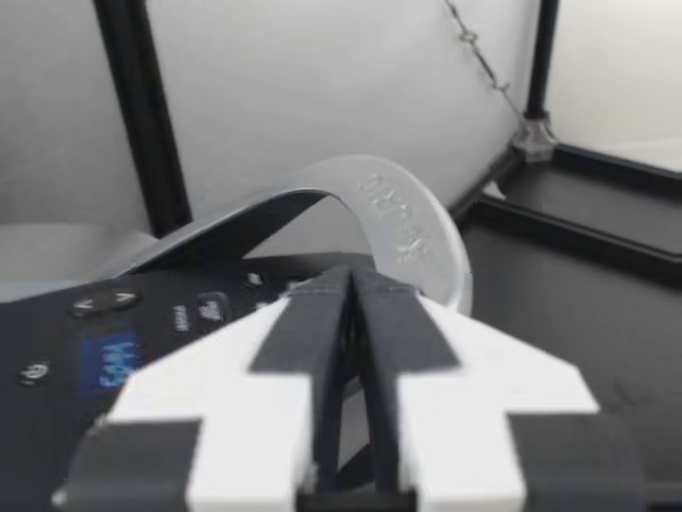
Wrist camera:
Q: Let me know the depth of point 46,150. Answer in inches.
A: about 13.5 in
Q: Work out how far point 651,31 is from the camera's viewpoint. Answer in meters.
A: about 0.756 m
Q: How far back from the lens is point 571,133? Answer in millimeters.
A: about 855 mm
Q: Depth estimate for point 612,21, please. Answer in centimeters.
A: about 76.7 cm
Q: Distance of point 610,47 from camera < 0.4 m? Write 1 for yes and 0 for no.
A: 0
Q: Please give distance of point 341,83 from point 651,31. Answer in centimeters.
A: about 43.5 cm
